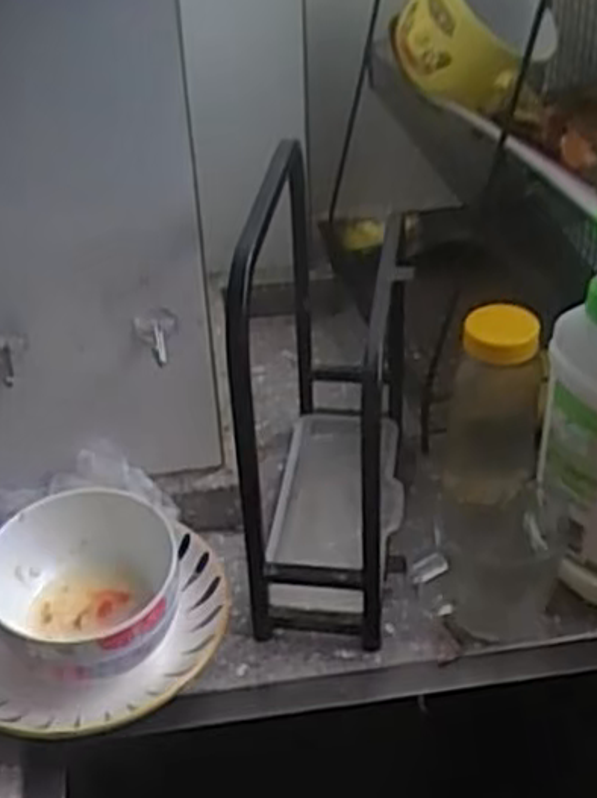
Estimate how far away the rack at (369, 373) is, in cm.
65.2
